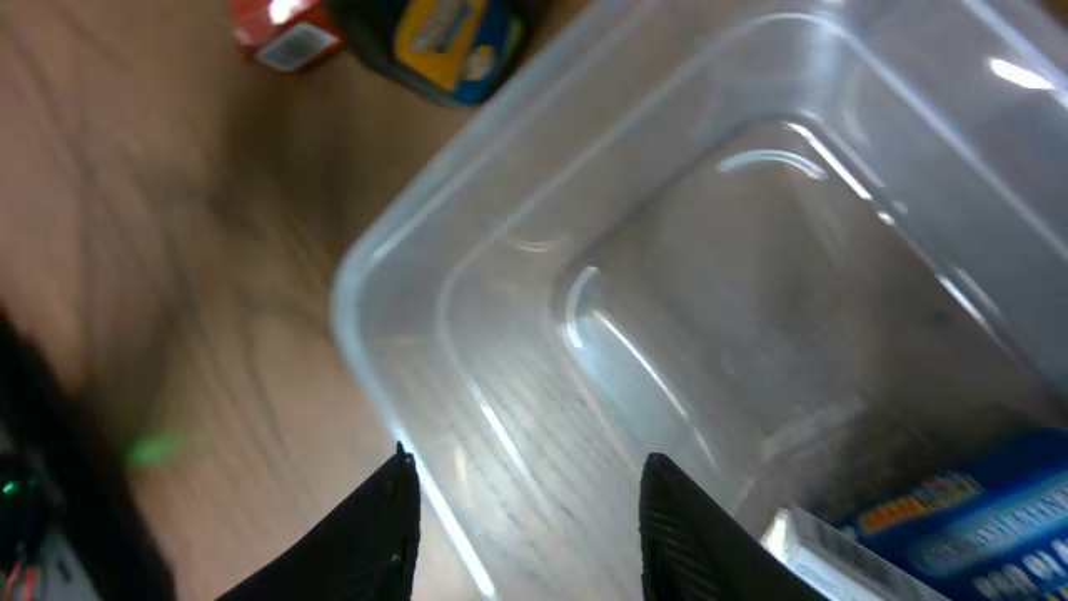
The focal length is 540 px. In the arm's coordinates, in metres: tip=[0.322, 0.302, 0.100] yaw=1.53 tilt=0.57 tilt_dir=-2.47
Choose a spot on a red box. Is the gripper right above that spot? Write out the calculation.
Red box: pixel (287, 34)
Where the gripper would land: (647, 394)
Error right in the image ≈ -0.150 m
Error up in the image ≈ 0.147 m
Image right, in the arm's axes = (cos(yaw), sin(yaw)) = (cos(1.53), sin(1.53)) = (0.041, 0.999)
Image up, in the arm's axes = (-sin(yaw), cos(yaw)) = (-0.999, 0.041)
Move = error right × image right + error up × image up = -0.150 × (0.041, 0.999) + 0.147 × (-0.999, 0.041) = (-0.153, -0.144) m
Target = tip + move = (0.322, 0.302) + (-0.153, -0.144) = (0.169, 0.158) m
Distance to move = √((-0.153)² + (-0.144)²) = 0.210 m
Lined up (within 0.02 m)? 0.210 ≥ 0.02, so no
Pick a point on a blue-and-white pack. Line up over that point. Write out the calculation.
Blue-and-white pack: pixel (973, 531)
Where the gripper would land: (647, 394)
Error right in the image ≈ 0.087 m
Error up in the image ≈ -0.022 m
Image right, in the arm's axes = (cos(yaw), sin(yaw)) = (cos(1.53), sin(1.53)) = (0.041, 0.999)
Image up, in the arm's axes = (-sin(yaw), cos(yaw)) = (-0.999, 0.041)
Move = error right × image right + error up × image up = 0.087 × (0.041, 0.999) + (-0.022) × (-0.999, 0.041) = (0.026, 0.086) m
Target = tip + move = (0.322, 0.302) + (0.026, 0.086) = (0.348, 0.388) m
Distance to move = √(0.026² + 0.086²) = 0.090 m
Already lined up (within 0.02 m)? 0.090 ≥ 0.02, so no
